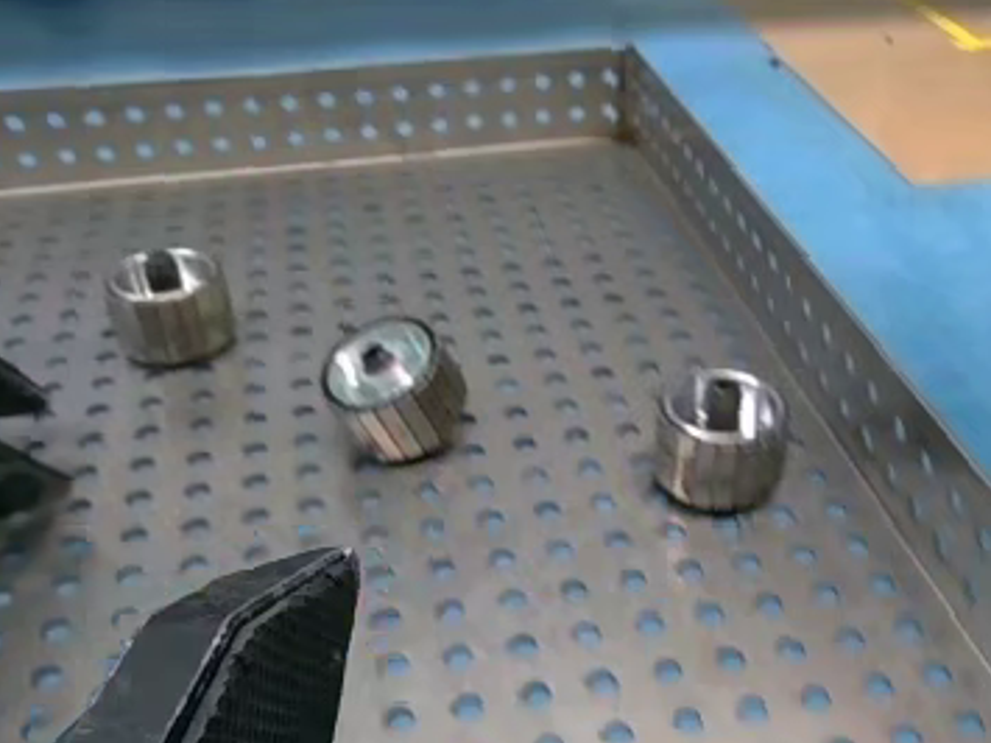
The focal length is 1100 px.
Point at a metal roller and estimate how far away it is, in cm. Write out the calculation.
Pixel: (397, 389)
Edges: (359, 329), (438, 451)
Apparent span = sqrt((438 - 359)^2 + (451 - 329)^2) = 145 px
Real span: about 3.8 cm
Distance from the camera = focal length * real span / apparent span = 1100 * 3.8 / 145 = 28.8 cm
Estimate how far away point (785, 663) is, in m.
0.240
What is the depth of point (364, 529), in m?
0.273
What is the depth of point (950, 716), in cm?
22.9
